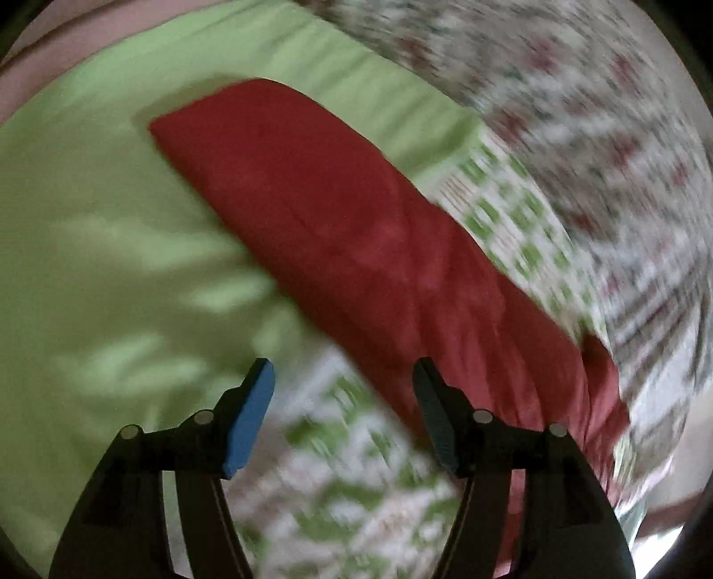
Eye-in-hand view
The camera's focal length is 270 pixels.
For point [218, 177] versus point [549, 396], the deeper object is point [549, 396].
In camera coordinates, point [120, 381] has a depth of 8.7 centimeters.
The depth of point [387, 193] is 16.1 centimeters.
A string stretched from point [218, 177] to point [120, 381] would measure 11.1 centimeters.
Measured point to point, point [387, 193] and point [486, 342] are 11.5 centimeters apart.
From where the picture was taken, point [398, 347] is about 13.1 centimeters away.
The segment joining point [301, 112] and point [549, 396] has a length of 28.3 centimeters.
